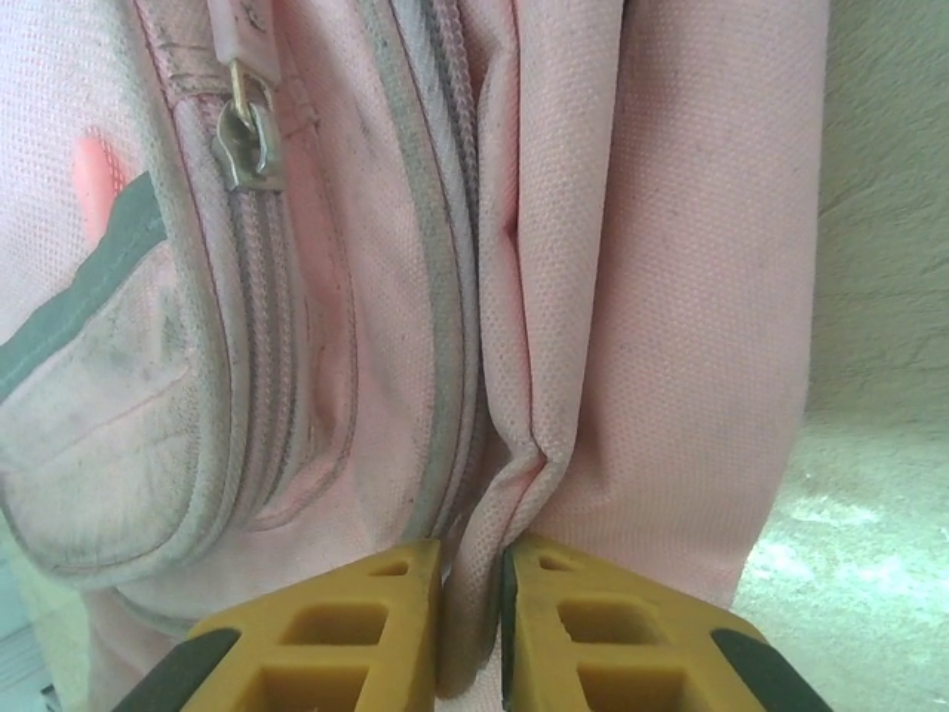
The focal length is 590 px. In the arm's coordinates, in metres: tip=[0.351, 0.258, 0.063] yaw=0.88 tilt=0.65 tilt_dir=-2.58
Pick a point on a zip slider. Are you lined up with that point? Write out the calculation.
Zip slider: at (245, 147)
Where the gripper would land if lowered straight down: (475, 563)
Offset right in the picture ≈ -0.034 m
Offset up in the picture ≈ 0.064 m
Picture right, in the arm's axes = (cos(yaw), sin(yaw)) = (cos(0.88), sin(0.88)) = (0.637, 0.771)
Picture up, in the arm's axes = (-sin(yaw), cos(yaw)) = (-0.771, 0.637)
Move = offset right × picture right + offset up × picture up = -0.034 × (0.637, 0.771) + 0.064 × (-0.771, 0.637) = (-0.071, 0.015) m
Goal = tip + move = (0.351, 0.258) + (-0.071, 0.015) = (0.280, 0.273) m
Length of the move = √((-0.071)² + 0.015²) = 0.073 m
Lined up (within 0.02 m)? 0.073 ≥ 0.02, so no
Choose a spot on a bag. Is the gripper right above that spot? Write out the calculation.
Bag: at (371, 275)
Where the gripper would land if lowered straight down: (475, 563)
Offset right in the picture ≈ -0.021 m
Offset up in the picture ≈ 0.045 m
Picture right, in the arm's axes = (cos(yaw), sin(yaw)) = (cos(0.88), sin(0.88)) = (0.637, 0.771)
Picture up, in the arm's axes = (-sin(yaw), cos(yaw)) = (-0.771, 0.637)
Move = offset right × picture right + offset up × picture up = -0.021 × (0.637, 0.771) + 0.045 × (-0.771, 0.637) = (-0.048, 0.012) m
Goal = tip + move = (0.351, 0.258) + (-0.048, 0.012) = (0.303, 0.270) m
Length of the move = √((-0.048)² + 0.012²) = 0.049 m
Lined up (within 0.02 m)? 0.049 ≥ 0.02, so no
